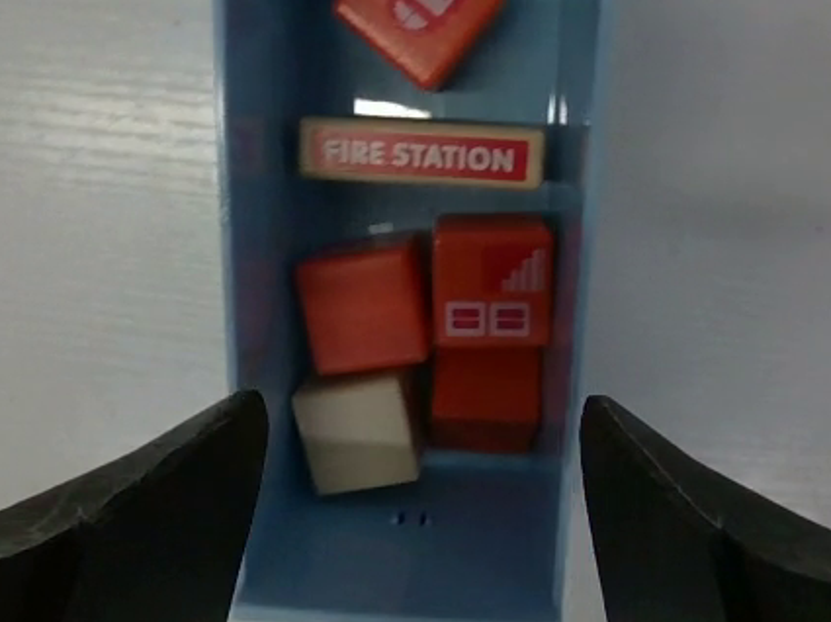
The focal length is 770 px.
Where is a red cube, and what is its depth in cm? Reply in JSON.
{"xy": [491, 261], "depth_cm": 19.3}
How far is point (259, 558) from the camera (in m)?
0.184
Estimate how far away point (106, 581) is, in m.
0.083
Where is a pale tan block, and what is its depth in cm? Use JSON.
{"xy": [356, 419], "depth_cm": 20.6}
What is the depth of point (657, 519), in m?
0.094
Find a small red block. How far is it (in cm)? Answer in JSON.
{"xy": [485, 390], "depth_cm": 20.8}
